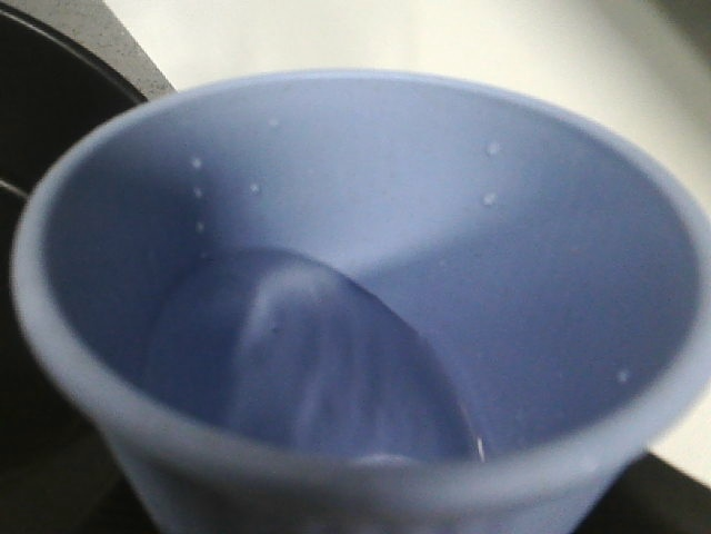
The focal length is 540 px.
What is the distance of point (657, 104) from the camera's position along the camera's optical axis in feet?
1.008

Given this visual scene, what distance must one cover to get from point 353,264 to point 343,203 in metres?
0.017

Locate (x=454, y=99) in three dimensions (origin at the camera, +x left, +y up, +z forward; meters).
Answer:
(-0.019, 0.032, 0.112)

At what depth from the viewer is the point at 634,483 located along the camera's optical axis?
72 mm

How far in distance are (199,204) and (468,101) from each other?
0.058 meters

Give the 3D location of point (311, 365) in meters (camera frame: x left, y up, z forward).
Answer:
(0.012, -0.027, 0.132)

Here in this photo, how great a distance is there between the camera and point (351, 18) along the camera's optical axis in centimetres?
36.9

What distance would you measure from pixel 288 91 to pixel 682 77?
276 millimetres

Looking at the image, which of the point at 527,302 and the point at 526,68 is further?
the point at 526,68

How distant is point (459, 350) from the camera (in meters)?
0.131

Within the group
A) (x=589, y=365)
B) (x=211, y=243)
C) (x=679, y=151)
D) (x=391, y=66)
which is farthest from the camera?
(x=391, y=66)

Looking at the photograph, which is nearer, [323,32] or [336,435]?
[336,435]

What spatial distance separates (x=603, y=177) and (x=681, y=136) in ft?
0.838

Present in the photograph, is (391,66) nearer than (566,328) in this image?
No

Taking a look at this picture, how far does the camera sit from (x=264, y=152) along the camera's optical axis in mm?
112

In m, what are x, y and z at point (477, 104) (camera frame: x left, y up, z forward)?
(-0.024, 0.031, 0.110)

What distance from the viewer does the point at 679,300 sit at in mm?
77

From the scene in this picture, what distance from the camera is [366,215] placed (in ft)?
0.418

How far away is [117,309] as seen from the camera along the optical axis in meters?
0.093

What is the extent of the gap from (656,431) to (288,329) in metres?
0.084

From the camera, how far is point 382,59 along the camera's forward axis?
0.369 m

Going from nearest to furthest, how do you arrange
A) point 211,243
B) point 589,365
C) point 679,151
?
point 589,365 < point 211,243 < point 679,151

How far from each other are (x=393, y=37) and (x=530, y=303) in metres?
0.292
